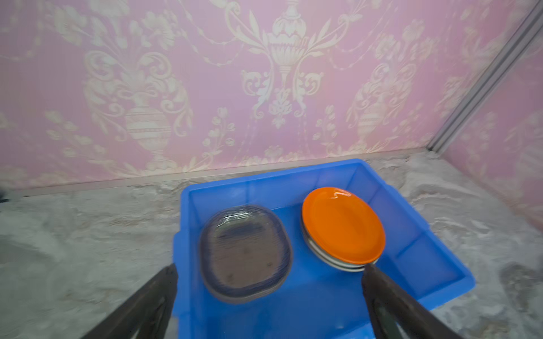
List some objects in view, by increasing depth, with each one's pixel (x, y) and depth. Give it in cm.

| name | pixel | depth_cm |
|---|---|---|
| blue plastic bin | [317, 299] | 29.6 |
| dark gray plate | [245, 255] | 31.7 |
| orange plate | [342, 224] | 36.0 |

